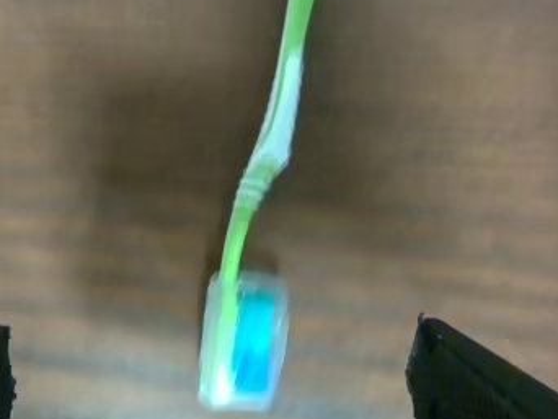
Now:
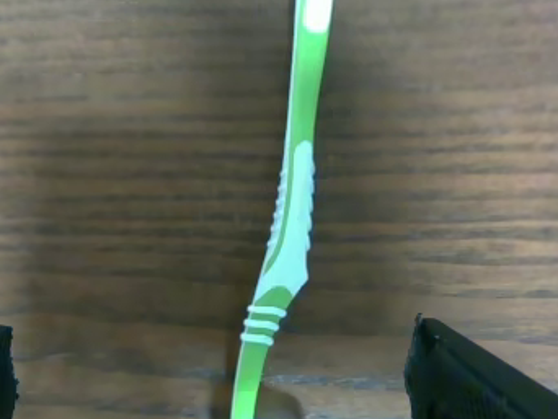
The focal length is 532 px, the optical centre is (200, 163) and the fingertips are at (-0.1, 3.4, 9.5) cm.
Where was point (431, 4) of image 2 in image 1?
out of view
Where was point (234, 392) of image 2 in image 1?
[225, 242]
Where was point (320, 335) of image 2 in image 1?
[298, 205]
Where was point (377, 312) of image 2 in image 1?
[345, 189]
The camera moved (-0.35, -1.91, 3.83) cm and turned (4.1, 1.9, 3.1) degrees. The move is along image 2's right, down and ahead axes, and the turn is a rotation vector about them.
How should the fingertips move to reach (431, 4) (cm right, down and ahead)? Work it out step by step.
Match in image 1: out of view, so can't triangulate
Depth by eye: about 15.6 cm
Right of the camera = (x - centre x) * depth / focal length = (431 - 200) * 15.6 / 532 = 6.8 cm
Down from the camera = (y - centre y) * depth / focal length = (4 - 163) * 15.6 / 532 = -4.7 cm
From the fingertips = (right, down, depth) - fingertips = (6.8, -4.7, 15.6) - (-0.1, 3.4, 9.5) = (6.9, -8.1, 6.1) cm
Between the fingers? no
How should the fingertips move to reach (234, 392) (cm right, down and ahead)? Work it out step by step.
Match in image 1: (225, 242)
Lens distortion: small
With the camera's turn undone = (225, 242) rotated by (-4.1, -1.9, -3.1) degrees = (213, 280)
Shift in y = 280 - 392 = -112 px
Pixels from centre = 280 - 163 = 117 px
Depth = (focal length * move down - pixels from centre * move ahead) / shift = (532 * (-1.91) - 117 * 3.83) / (-112) = (-1016.12 - 448.11) / (-112) = -1464.23 / (-112) = 13.1 cm
Right of the camera = (x - centre x) * depth / focal length = (234 - 200) * 13.1 / 532 = 0.8 cm
Down from the camera = (y - centre y) * depth / focal length = (392 - 163) * 13.1 / 532 = 5.6 cm
From the fingertips = (right, down, depth) - fingertips = (0.8, 5.6, 13.1) - (-0.1, 3.4, 9.5) = (0.9, 2.2, 3.6) cm
Between the fingers? no
